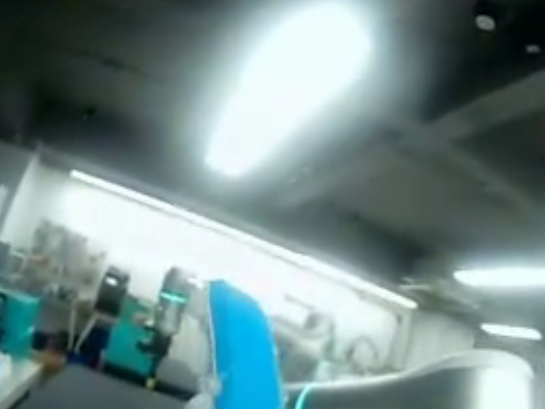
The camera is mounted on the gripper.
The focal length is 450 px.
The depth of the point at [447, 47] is 2.54 meters.
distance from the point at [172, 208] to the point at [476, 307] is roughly 4.62 meters
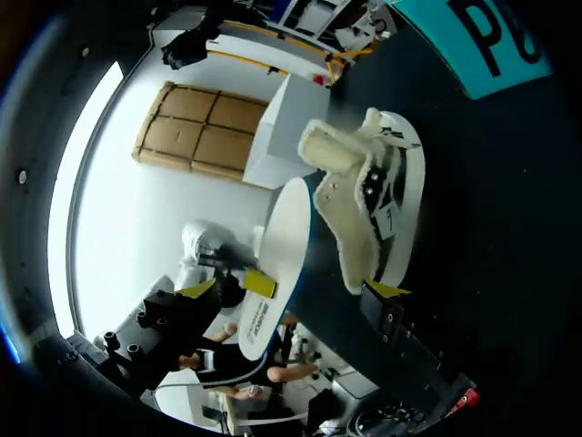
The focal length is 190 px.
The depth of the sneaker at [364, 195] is 0.17 meters.
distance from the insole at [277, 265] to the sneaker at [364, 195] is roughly 0.12 meters
